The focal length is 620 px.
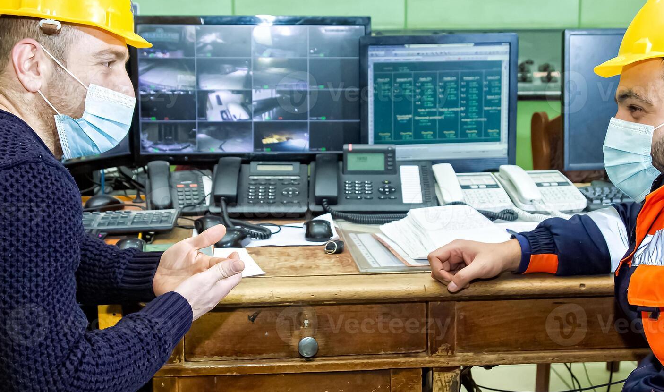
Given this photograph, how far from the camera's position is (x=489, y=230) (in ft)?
4.15

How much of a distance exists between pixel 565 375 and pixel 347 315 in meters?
1.69

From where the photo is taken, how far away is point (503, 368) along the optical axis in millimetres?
2514

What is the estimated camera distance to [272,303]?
102cm

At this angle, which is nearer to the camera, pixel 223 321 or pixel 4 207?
pixel 4 207

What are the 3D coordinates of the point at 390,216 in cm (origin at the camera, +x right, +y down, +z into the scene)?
(14, 5, 147)

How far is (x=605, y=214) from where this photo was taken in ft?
3.87

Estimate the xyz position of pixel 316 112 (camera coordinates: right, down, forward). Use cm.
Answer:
(-4, -23, 172)

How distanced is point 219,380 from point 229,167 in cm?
65

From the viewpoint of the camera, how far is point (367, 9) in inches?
130

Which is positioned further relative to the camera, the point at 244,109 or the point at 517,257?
the point at 244,109

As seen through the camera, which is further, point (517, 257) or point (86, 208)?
point (86, 208)

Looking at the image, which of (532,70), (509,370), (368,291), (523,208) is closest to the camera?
(368,291)

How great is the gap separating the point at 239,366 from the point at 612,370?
171cm

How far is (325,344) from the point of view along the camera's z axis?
3.50 feet

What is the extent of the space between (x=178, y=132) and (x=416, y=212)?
0.73m

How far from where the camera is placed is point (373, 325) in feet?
3.50

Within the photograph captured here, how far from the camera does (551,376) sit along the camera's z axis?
242cm

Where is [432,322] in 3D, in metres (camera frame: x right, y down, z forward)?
(0.17, 0.22, 1.06)

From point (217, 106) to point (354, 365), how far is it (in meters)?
0.89

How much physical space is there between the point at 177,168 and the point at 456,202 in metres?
0.79

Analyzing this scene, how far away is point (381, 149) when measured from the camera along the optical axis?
160cm

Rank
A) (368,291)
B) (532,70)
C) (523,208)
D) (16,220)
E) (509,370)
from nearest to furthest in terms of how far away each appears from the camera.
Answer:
(16,220)
(368,291)
(523,208)
(509,370)
(532,70)
